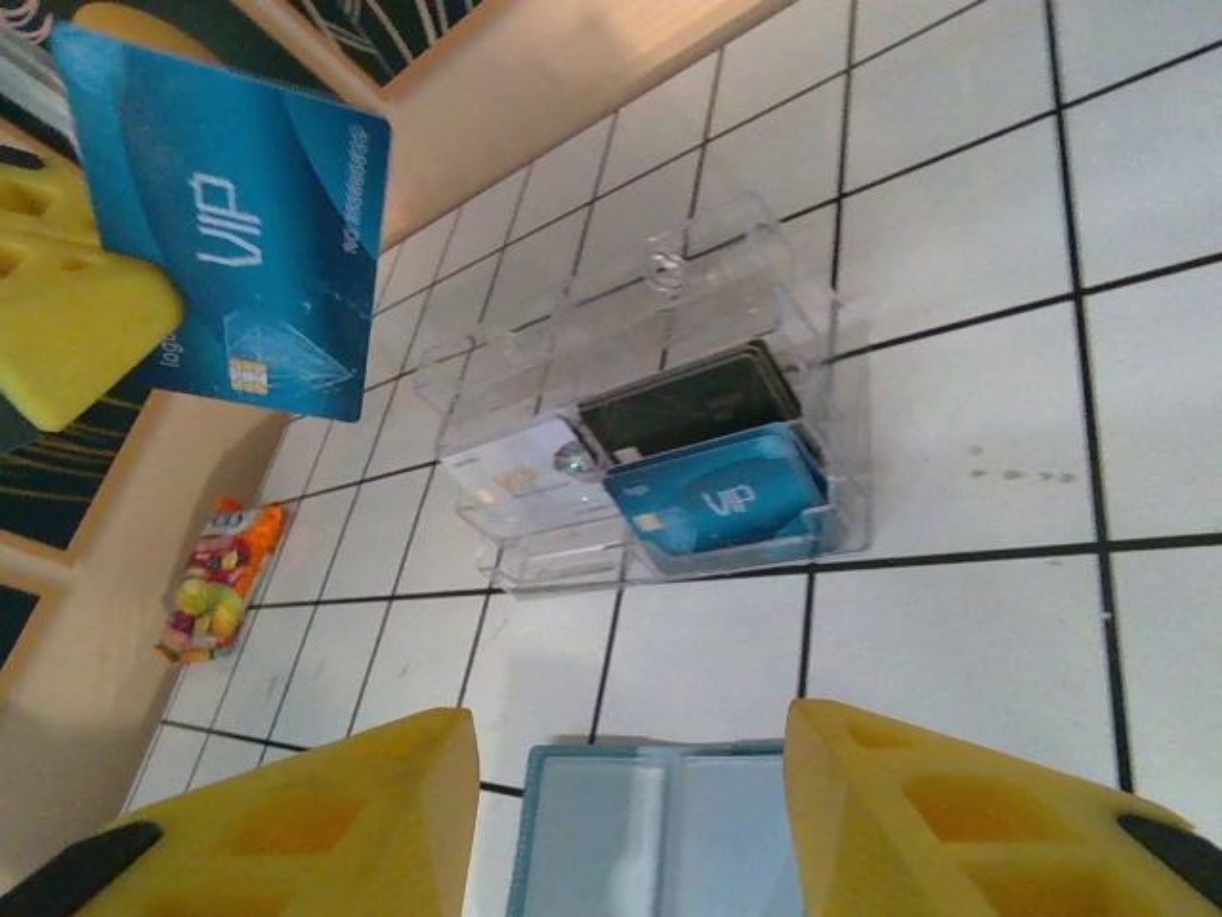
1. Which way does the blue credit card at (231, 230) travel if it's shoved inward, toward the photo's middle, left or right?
right
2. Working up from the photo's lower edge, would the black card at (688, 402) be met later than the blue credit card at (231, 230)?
no
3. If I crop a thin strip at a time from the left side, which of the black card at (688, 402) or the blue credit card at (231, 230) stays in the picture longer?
the black card
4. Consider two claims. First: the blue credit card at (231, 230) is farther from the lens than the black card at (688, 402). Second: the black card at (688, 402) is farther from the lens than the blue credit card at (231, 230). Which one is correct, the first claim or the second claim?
the second claim
